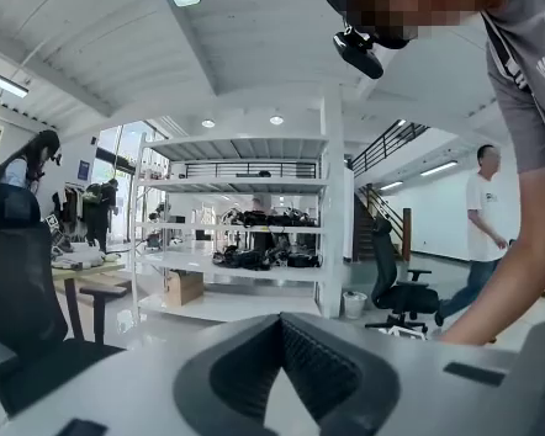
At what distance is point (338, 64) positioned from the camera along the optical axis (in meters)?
1.756

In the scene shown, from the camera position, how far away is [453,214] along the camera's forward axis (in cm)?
396.8

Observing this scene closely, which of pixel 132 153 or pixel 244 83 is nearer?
pixel 244 83

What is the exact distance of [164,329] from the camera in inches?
59.04

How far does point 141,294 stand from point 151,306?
80.3 cm

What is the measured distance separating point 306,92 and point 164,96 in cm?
205.1

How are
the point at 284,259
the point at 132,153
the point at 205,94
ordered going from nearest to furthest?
the point at 284,259 < the point at 205,94 < the point at 132,153

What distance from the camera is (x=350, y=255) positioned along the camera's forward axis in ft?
13.406

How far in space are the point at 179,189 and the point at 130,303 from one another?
1597 millimetres

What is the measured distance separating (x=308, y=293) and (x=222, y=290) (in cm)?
112.3

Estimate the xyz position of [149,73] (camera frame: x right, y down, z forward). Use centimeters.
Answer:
(-159.7, -187.1, 180.9)

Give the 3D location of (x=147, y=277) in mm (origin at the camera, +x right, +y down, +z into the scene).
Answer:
(-1738, 817, 2245)

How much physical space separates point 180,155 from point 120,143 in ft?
16.165

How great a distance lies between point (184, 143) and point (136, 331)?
6.273 ft

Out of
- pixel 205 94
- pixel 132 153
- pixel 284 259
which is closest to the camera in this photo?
pixel 284 259

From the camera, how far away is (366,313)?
1.932m

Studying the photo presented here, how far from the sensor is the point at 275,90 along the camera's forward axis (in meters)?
2.223

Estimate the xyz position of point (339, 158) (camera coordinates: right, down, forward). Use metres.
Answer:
(0.771, -0.697, 2.014)

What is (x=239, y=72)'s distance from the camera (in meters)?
1.986

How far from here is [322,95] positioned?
2131 millimetres

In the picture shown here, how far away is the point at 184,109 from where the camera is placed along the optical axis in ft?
7.685

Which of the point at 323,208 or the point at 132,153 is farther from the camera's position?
the point at 132,153
